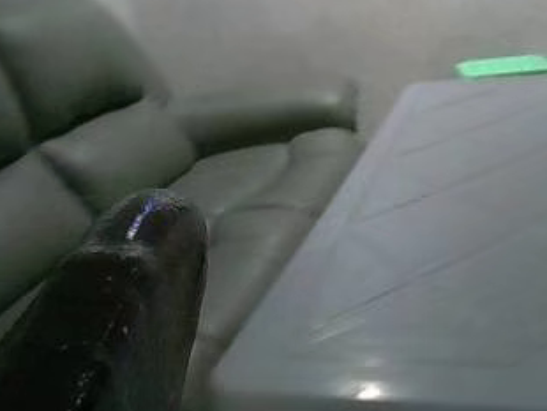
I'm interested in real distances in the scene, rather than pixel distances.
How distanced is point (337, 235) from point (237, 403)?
205mm

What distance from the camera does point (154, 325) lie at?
0.080 meters

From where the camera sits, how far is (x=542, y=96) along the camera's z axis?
0.890 metres

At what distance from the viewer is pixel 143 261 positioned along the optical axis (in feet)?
0.262

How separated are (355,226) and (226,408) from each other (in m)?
0.229

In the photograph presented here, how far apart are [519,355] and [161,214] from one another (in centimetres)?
29.8

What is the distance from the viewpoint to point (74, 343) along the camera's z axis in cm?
6.7

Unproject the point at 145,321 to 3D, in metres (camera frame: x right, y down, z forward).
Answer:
(-0.013, 0.012, 0.077)

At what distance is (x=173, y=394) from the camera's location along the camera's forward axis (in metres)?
0.093

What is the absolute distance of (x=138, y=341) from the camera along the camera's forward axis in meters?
0.074

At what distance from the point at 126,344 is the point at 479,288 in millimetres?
378

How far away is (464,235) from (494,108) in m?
0.425

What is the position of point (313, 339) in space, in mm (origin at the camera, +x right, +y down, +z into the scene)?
(22, 73, 396)

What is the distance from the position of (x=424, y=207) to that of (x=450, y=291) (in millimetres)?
156

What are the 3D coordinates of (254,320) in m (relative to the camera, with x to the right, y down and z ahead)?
(-0.010, 0.067, 0.428)

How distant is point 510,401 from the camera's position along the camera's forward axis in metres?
0.319

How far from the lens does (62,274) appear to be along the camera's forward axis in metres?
0.077

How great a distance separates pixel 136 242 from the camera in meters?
0.084
